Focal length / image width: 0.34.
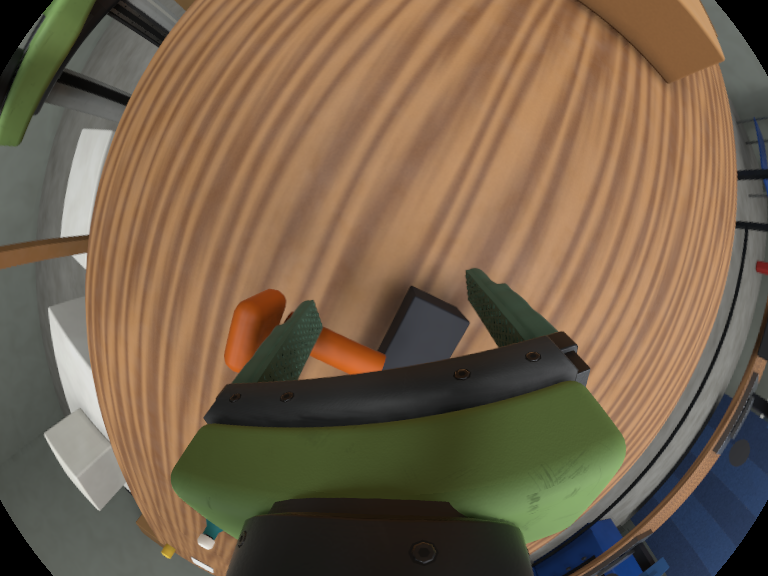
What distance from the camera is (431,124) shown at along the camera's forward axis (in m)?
0.252

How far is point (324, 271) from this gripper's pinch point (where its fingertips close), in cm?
12.7

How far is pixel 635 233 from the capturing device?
261mm

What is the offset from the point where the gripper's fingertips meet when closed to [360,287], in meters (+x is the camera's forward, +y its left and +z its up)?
(0.104, 0.031, 0.009)

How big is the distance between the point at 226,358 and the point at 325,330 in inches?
3.06

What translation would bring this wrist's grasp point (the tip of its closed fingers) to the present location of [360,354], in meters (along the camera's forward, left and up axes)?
(0.008, 0.023, -0.041)

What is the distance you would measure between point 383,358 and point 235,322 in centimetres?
11.1

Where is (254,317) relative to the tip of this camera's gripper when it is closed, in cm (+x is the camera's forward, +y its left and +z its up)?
(-4.1, 8.2, -0.9)

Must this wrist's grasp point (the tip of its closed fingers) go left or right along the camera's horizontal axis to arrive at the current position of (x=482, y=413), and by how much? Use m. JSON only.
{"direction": "right", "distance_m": 0.016}

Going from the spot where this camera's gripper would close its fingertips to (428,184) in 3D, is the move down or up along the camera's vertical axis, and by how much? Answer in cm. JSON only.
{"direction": "up", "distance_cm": 12.0}

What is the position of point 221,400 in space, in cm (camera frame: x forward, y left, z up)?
(7.2, 5.5, -3.8)

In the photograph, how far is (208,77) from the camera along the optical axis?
0.776 feet

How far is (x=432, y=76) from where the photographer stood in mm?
238

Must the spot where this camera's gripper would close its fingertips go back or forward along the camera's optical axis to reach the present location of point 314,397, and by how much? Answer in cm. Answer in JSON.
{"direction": "back", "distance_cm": 11.7}

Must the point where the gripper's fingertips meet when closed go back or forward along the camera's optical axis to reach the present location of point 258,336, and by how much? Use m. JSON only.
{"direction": "back", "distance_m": 0.033}

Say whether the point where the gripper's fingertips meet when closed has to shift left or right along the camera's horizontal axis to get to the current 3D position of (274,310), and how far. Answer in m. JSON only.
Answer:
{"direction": "left", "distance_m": 0.078}

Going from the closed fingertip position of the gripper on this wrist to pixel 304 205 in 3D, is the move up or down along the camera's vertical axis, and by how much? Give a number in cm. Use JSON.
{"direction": "up", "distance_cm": 10.0}

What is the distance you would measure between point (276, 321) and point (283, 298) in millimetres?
18

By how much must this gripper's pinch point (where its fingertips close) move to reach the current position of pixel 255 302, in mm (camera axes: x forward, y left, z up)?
(-35, 84, 0)

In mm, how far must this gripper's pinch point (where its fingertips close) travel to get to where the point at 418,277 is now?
107
